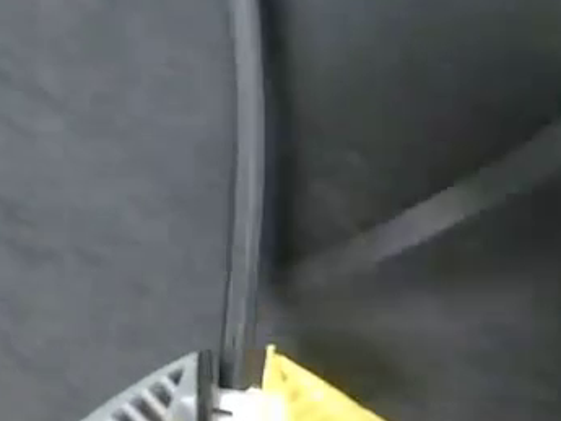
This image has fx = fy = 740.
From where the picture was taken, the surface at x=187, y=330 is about 132 mm away.
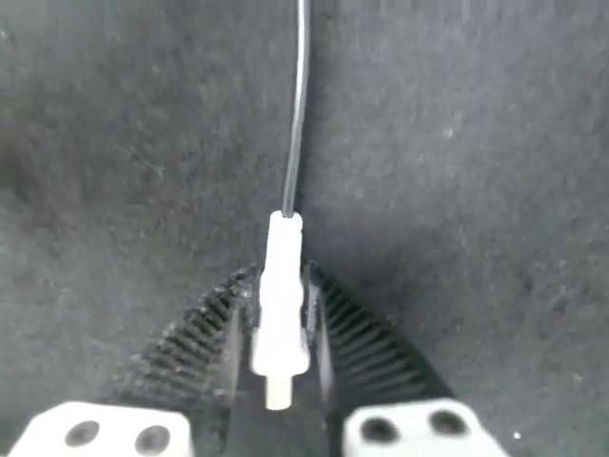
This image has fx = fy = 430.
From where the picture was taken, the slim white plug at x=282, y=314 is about 112 mm away.
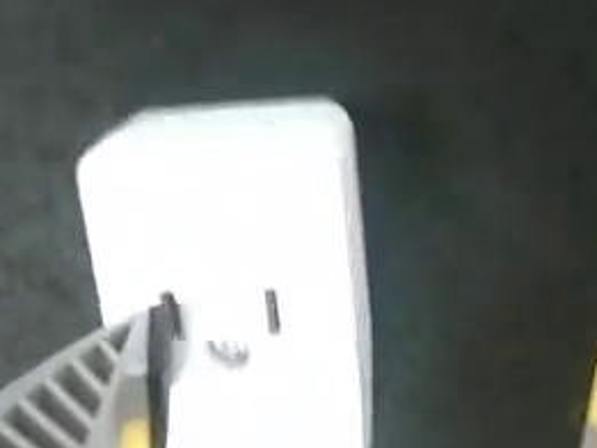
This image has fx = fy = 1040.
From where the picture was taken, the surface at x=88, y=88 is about 121 mm away.
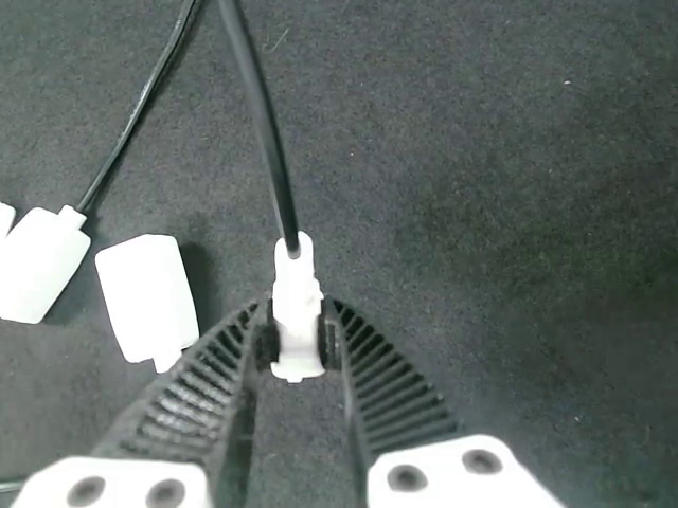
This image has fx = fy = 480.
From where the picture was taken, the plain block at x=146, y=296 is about 191 mm away.
